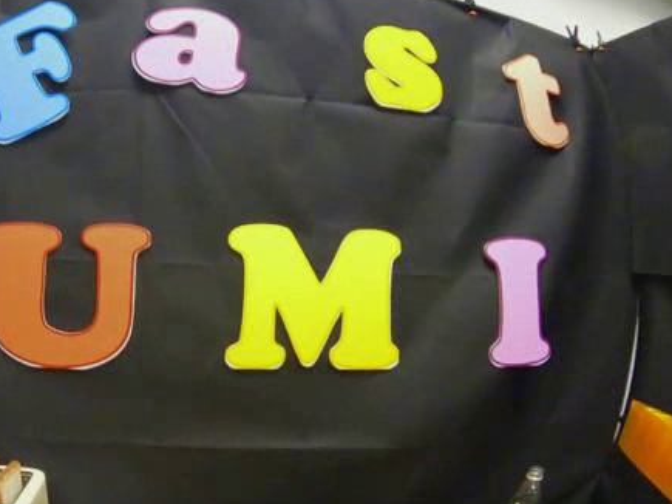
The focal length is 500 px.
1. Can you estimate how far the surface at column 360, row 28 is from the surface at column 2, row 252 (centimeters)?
Approximately 94.9 centimeters.
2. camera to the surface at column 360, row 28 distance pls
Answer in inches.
Its depth is about 41.5 inches.
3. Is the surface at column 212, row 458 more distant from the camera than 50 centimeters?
yes
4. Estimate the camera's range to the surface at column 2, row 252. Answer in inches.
28.4 inches from the camera.
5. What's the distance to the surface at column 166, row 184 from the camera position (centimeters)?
Depth: 86.0 centimeters.
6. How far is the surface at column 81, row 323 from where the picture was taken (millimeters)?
Around 763 millimeters.
